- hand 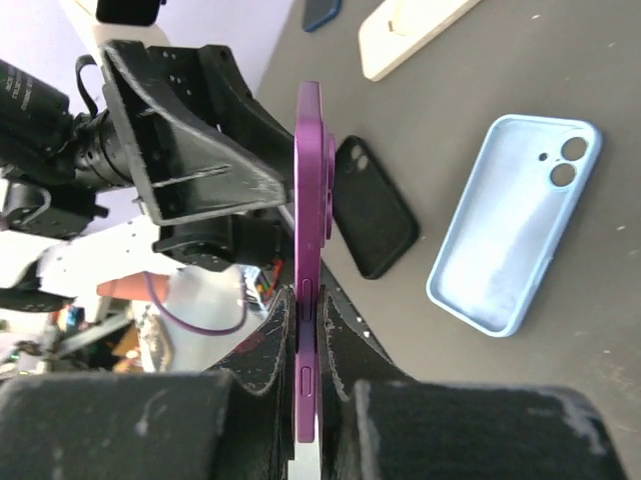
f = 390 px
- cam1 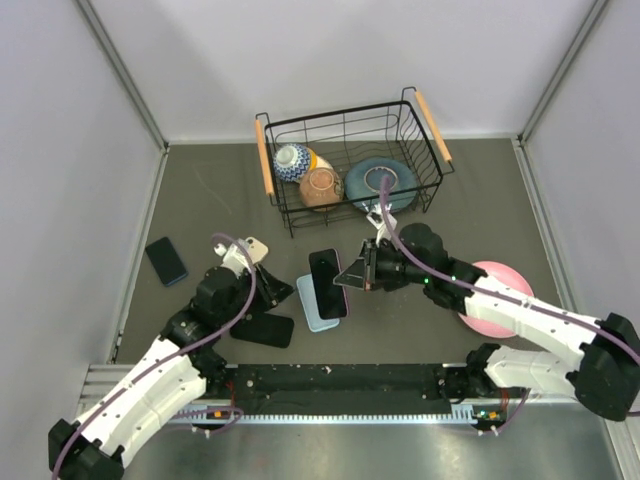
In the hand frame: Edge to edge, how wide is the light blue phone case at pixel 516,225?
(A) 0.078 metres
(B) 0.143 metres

A

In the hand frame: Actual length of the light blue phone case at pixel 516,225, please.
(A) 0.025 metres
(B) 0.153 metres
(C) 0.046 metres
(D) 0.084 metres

B

